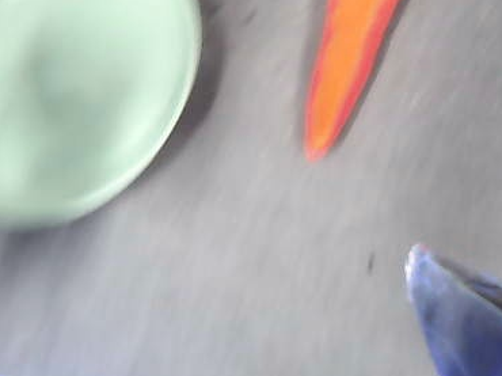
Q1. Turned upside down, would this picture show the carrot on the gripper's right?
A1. No.

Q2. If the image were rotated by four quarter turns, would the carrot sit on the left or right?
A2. Right.

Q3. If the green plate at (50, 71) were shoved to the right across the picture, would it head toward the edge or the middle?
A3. The middle.

